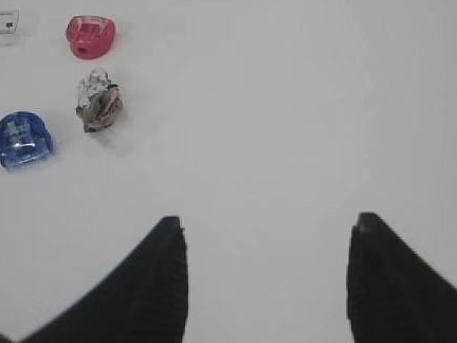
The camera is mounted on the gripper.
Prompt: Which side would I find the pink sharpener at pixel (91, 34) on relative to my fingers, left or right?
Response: Left

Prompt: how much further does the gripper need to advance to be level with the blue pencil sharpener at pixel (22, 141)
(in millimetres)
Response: Approximately 240 mm

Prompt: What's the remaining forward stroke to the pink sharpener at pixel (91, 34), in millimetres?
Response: Approximately 336 mm

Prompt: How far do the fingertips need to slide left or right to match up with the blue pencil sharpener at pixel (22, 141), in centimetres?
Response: 17.0 cm left

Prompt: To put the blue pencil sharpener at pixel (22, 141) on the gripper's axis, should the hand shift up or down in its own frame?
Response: Down

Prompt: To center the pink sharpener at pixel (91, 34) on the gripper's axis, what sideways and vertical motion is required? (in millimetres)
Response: 141 mm left, 42 mm down

